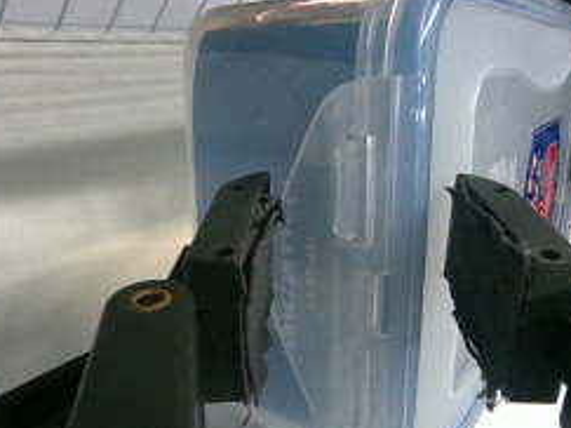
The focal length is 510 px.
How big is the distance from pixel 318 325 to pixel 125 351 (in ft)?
0.194

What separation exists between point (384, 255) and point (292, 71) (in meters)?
0.043

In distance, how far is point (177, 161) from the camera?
0.218 meters

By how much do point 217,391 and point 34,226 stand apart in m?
0.112

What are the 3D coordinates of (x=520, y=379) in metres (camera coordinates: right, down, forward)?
(0.036, 0.025, 0.076)

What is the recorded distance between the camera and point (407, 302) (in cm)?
9.8

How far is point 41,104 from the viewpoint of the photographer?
0.646ft

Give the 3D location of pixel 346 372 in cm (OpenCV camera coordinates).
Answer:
(1.3, 3.4, 10.9)

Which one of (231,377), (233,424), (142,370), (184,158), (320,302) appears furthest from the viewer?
(184,158)

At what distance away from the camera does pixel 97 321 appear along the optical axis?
157 millimetres

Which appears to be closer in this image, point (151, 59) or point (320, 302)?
point (320, 302)

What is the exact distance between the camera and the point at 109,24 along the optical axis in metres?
0.256

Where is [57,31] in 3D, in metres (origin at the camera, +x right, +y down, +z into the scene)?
(-0.101, -0.081, 0.230)

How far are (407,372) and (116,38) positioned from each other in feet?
0.707

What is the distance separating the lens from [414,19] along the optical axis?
8.7cm

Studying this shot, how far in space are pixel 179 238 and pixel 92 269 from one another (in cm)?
3.5

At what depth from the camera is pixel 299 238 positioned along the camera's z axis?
0.366ft

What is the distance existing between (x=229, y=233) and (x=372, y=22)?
0.149ft

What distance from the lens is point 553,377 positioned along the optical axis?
0.074m

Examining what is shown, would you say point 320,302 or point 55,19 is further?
point 55,19

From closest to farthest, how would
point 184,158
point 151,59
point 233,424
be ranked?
point 233,424 < point 184,158 < point 151,59

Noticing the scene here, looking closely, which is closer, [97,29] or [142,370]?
[142,370]

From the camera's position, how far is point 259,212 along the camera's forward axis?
9.6 centimetres
